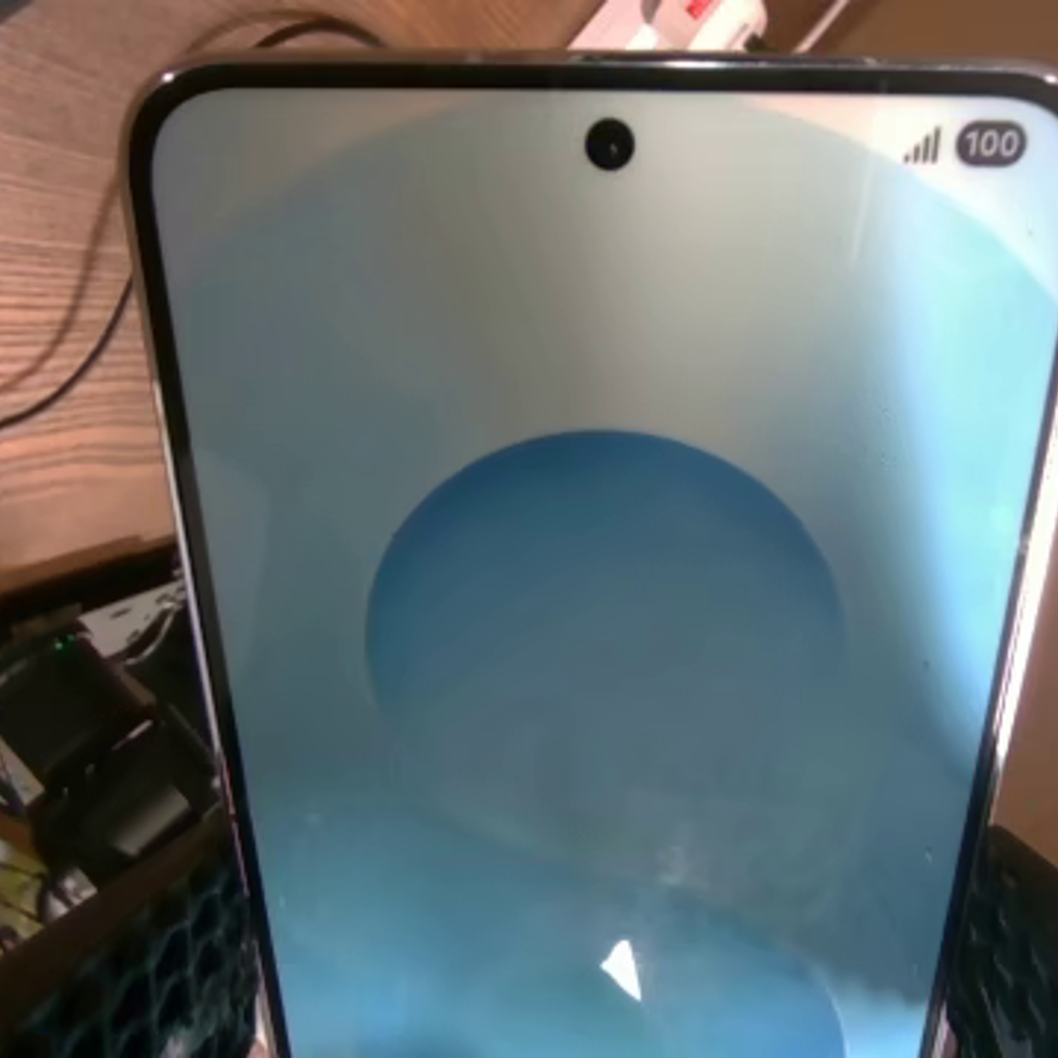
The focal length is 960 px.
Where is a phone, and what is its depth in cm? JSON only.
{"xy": [624, 321], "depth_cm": 7.4}
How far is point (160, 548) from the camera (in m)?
0.59
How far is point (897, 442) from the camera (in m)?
0.08
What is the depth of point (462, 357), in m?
0.08
